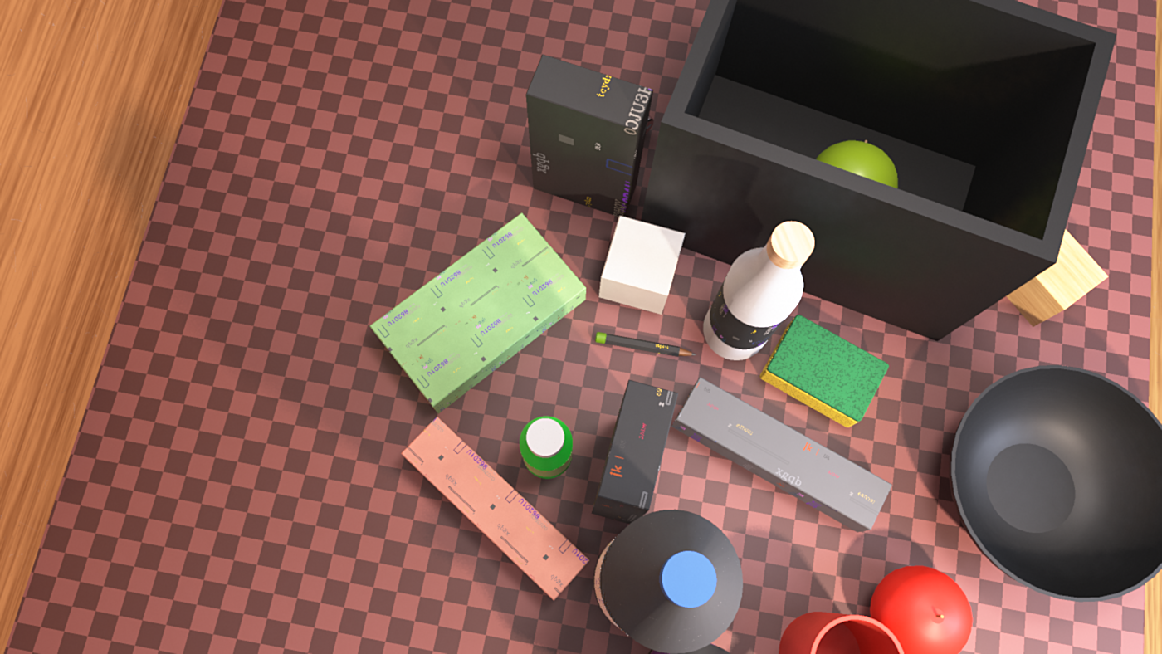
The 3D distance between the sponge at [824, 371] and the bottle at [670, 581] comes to 371 mm.
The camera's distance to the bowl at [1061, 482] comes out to 835 mm.
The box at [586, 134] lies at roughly 763 mm from the camera.
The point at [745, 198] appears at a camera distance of 750 mm.
